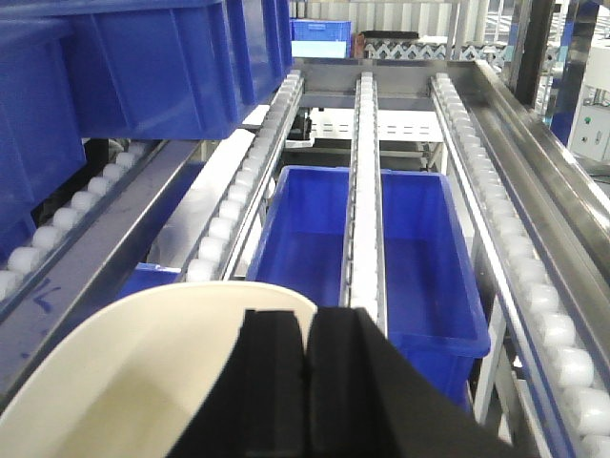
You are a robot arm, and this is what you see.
Q1. What's the 3D distance the blue crate seen at (416, 267) to the sloping rails seen at (367, 191)? No need to be exact.
A1. 0.46 metres

Q2. Would the blue crate seen at (416, 267) be more than 0.54 metres from the camera in this shot? Yes or no?
A2. yes

Q3. In this picture, how far from the camera is the sloping rails seen at (367, 191)? No need to be exact.
A3. 0.55 metres

Q4. How far apart, point to point, are the spot at pixel (259, 427) and the spot at pixel (307, 104)? No need to be exact.
A4. 0.97 metres

Q5. More than 0.04 metres between the camera and the spot at pixel (259, 427)? Yes or no?
A5. yes

Q6. If you stretched a string from the spot at pixel (119, 60) straight to the spot at pixel (306, 282), how long would it be? No need to be exact.
A6. 0.51 metres

Q7. Am I right that the spot at pixel (284, 385) is closer to the camera than the spot at pixel (306, 282), or not? Yes or no?
A7. yes

Q8. Out of the spot at pixel (307, 104) and the spot at pixel (119, 60), which is closer in?
A8. the spot at pixel (119, 60)

